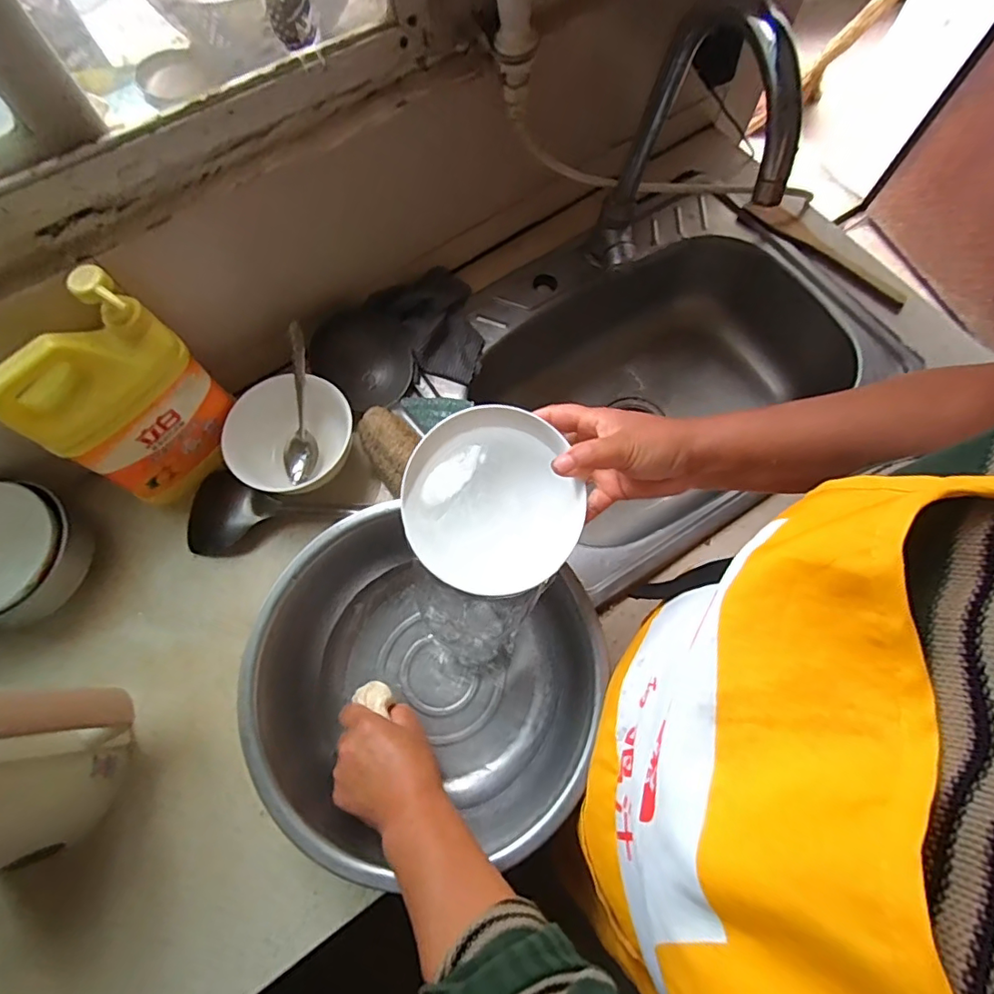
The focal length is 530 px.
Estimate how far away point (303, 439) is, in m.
0.576
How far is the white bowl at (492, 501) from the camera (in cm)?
41.3
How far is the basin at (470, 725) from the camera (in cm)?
49.3
